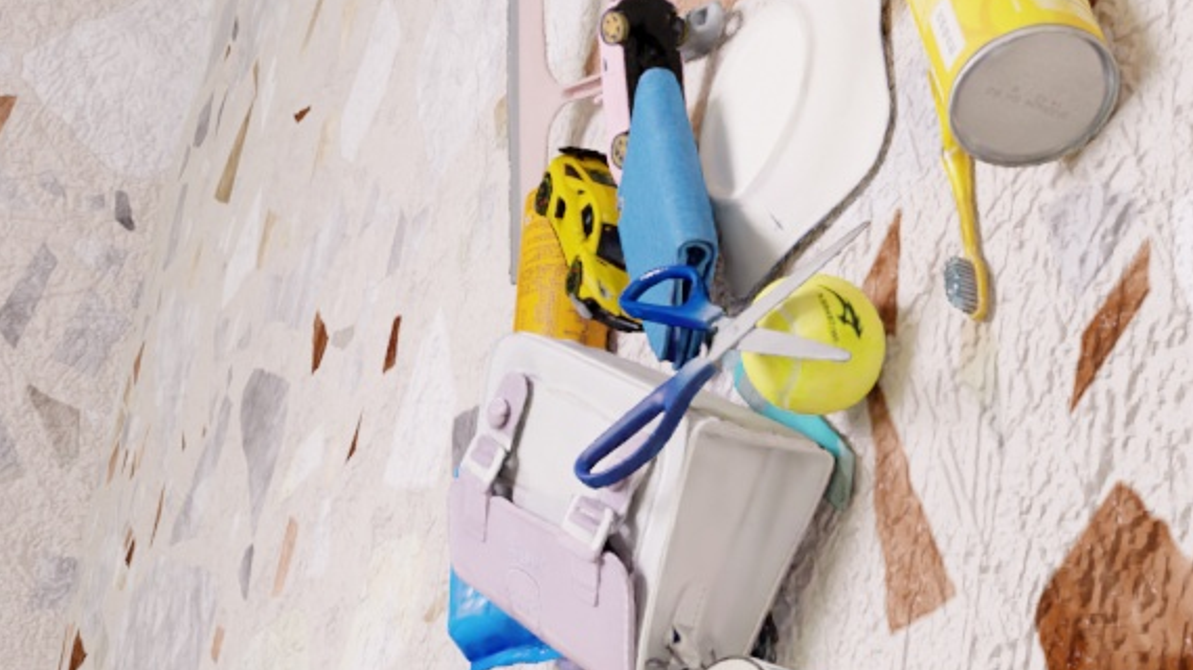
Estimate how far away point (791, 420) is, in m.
0.953
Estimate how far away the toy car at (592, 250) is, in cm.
111.4
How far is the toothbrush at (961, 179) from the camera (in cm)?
85.4
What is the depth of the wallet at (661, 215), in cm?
102.5
